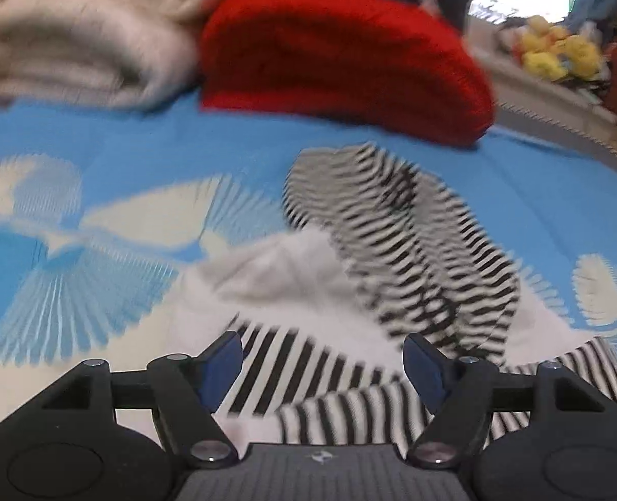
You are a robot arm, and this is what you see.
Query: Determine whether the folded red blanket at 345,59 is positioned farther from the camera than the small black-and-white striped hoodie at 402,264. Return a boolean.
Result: True
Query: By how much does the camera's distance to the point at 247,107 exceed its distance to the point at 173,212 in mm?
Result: 243mm.
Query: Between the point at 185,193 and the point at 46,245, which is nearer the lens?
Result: The point at 46,245.
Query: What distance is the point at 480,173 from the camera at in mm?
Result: 614mm.
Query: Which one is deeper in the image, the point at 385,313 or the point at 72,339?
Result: The point at 385,313.
